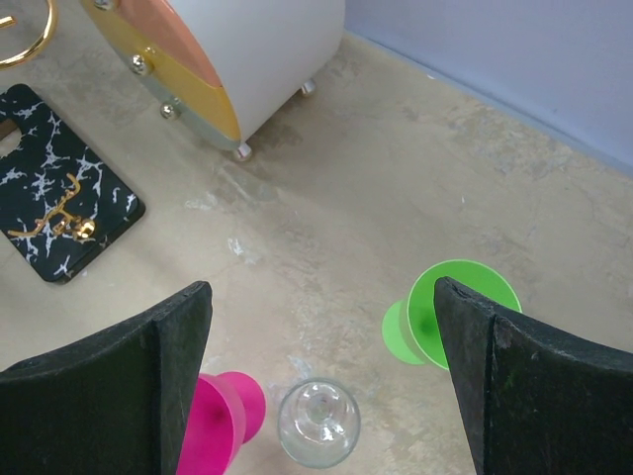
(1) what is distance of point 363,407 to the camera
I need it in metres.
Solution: Roughly 0.417 metres from the viewpoint.
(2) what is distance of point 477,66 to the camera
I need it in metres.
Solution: Roughly 0.523 metres from the viewpoint.
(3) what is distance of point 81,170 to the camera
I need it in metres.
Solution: Roughly 0.478 metres from the viewpoint.
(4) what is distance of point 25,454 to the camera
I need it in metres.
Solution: Roughly 0.061 metres from the viewpoint.
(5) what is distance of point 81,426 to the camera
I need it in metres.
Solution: Roughly 0.070 metres from the viewpoint.
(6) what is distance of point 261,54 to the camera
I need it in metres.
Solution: Roughly 0.340 metres from the viewpoint.
